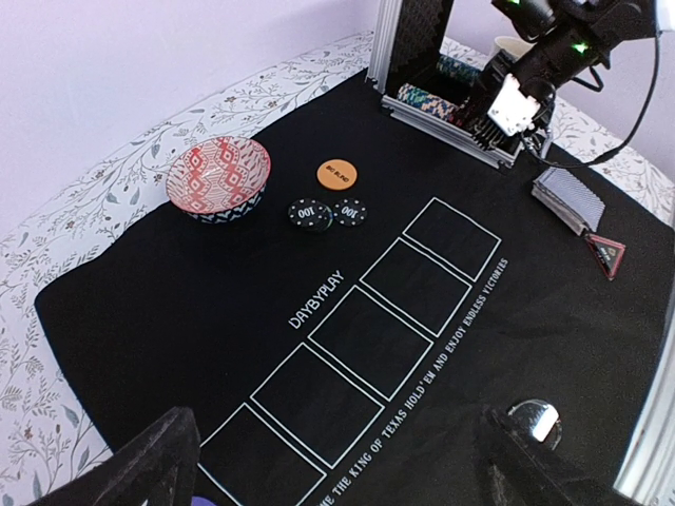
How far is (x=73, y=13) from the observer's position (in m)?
0.295

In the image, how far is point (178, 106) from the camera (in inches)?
20.05

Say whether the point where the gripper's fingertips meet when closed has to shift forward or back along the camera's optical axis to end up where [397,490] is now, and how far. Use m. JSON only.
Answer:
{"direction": "forward", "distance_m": 0.155}

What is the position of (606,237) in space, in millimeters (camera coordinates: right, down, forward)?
(368, -15, 391)

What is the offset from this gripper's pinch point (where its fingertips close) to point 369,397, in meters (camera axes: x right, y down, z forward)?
(0.030, 0.078, 0.201)

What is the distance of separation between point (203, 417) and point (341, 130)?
0.394 m

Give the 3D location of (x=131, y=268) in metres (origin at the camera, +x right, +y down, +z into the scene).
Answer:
(-0.225, 0.022, 0.356)

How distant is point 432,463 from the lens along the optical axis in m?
0.261

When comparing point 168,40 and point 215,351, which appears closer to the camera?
point 215,351

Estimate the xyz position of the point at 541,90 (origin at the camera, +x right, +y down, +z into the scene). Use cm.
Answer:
(23.1, -17.7, 32.9)

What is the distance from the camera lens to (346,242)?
0.381 meters

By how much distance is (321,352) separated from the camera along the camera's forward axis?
317 millimetres

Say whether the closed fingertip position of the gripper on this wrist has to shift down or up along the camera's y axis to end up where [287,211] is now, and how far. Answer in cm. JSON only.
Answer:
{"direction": "up", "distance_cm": 9.4}

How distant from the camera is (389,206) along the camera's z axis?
40.9 cm

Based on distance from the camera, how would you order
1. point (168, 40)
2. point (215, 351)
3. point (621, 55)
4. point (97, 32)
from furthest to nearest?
point (621, 55) → point (168, 40) → point (97, 32) → point (215, 351)

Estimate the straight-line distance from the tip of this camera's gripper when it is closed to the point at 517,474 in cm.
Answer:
5.1

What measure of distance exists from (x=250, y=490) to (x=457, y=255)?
0.307 meters

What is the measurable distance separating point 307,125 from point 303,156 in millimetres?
64

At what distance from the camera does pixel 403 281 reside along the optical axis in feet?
1.169

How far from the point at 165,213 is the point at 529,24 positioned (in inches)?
18.11

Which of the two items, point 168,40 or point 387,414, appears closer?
point 387,414

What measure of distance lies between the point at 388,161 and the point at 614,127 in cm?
50.9

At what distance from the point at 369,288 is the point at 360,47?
517mm

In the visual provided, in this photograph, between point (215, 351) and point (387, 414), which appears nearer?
point (387, 414)

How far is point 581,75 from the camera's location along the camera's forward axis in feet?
1.755

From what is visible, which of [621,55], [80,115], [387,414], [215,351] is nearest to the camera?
[387,414]

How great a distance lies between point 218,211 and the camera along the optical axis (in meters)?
0.335
